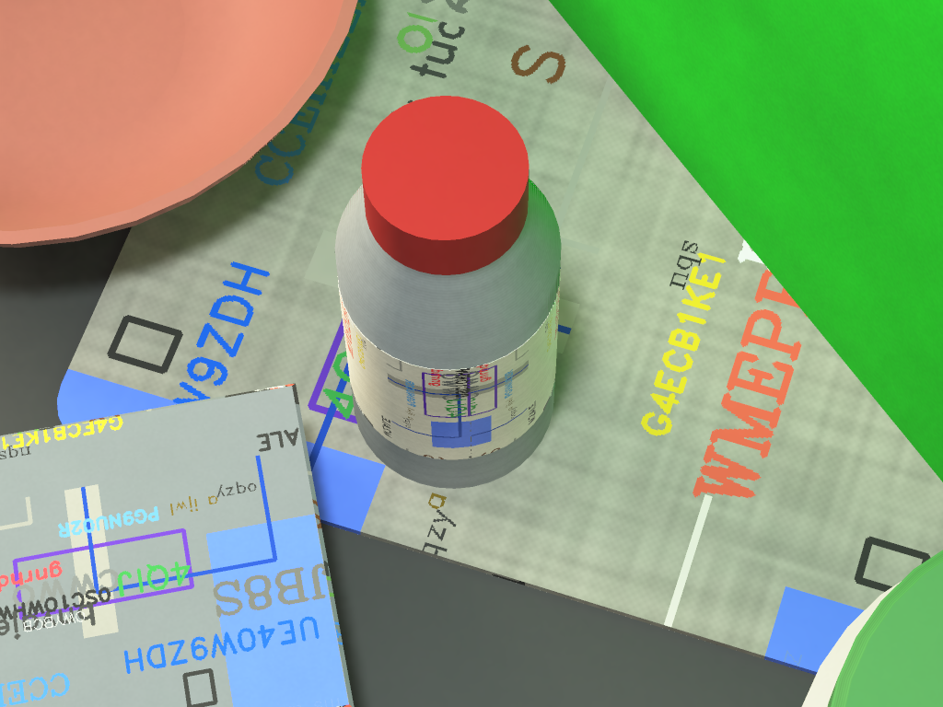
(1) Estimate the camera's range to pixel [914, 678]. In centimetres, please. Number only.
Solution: 36.5
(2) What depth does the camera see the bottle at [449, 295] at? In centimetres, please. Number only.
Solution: 45.4
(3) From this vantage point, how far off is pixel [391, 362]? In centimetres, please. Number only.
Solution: 47.4
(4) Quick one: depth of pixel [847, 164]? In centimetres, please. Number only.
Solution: 48.0
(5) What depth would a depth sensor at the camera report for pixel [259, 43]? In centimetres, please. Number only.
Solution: 55.9
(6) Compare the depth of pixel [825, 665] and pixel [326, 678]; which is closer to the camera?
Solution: pixel [825, 665]
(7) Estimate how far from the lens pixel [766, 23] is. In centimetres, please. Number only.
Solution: 47.9
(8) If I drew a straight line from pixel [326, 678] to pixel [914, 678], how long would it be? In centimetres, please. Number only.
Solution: 14.0
